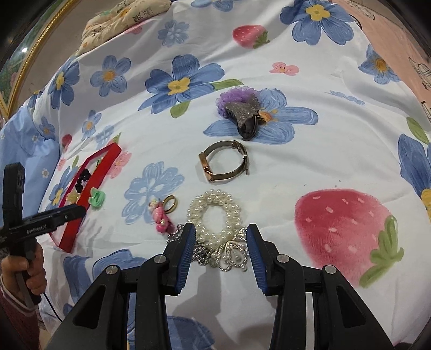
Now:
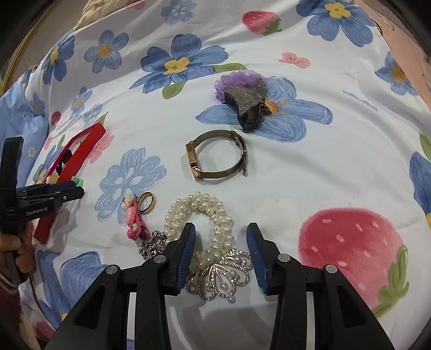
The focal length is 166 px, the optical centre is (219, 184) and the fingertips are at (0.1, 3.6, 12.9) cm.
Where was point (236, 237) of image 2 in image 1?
[244, 218]
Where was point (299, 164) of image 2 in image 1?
[291, 161]
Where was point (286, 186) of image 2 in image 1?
[281, 177]
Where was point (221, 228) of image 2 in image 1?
[232, 213]
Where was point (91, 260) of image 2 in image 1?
[122, 256]
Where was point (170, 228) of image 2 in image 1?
[192, 218]
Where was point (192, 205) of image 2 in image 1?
[208, 199]
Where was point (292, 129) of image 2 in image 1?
[283, 134]
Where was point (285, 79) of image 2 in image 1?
[276, 89]
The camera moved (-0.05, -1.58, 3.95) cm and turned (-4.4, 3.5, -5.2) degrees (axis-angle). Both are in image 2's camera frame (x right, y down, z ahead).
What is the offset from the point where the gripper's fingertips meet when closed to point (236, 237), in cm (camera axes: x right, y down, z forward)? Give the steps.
Match in image 1: (244, 218)
Lens distortion: small
Without the rotation = (244, 218) rotated by (4.4, -3.5, 5.2) degrees = (231, 206)
Shift in y = 206 − 237 = -31 px
Pixels from centre = 206 − 184 = 22 px
Depth = (focal length × move down − pixels from centre × move ahead) / shift = (166 × (-1.58) − 22 × 3.95) / (-31) = (-262.28 − 86.9) / (-31) = -349.18 / (-31) = 11.3 cm
Right of the camera = (x − centre x) × depth / focal length = (236 − 219) × 11.3 / 166 = 1.2 cm
Down from the camera = (y − centre y) × depth / focal length = (237 − 184) × 11.3 / 166 = 3.6 cm
From the fingertips = (right, down, depth) − fingertips = (1.2, 3.6, 11.3) − (0.1, 3.6, 12.9) = (1.1, 0.0, -1.6) cm
Between the fingers? yes
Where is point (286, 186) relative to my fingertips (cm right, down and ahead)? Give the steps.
Match in image 1: (281, 177)
Lens distortion: small
Without the rotation = (281, 177) rotated by (4.4, -3.5, 5.2) degrees = (271, 170)
Shift in y = 170 − 186 = -16 px
Pixels from centre = 170 − 184 = -14 px
Depth = (focal length × move down − pixels from centre × move ahead) / shift = (166 × (-1.58) − (-14) × 3.95) / (-16) = (-262.28 − (-55.3)) / (-16) = -206.98 / (-16) = 12.9 cm
Right of the camera ≈ 5.6 cm
Down from the camera ≈ 0.1 cm
From the fingertips = (right, down, depth) − fingertips = (5.6, 0.1, 12.9) − (0.1, 3.6, 12.9) = (5.5, -3.5, 0.0) cm
Between the fingers? no
